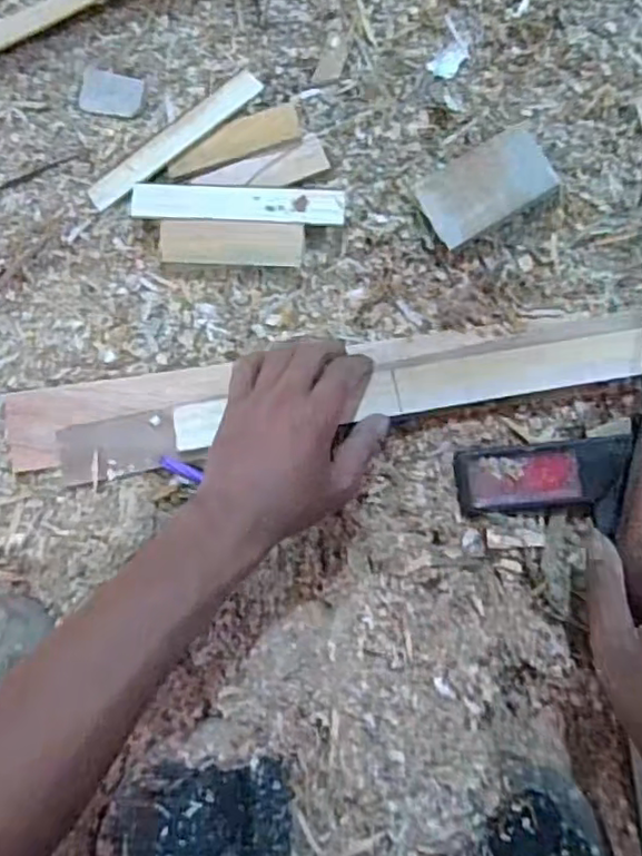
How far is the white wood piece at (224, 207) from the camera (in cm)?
50.5
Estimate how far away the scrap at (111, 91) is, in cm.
54.1
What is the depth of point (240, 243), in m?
0.496
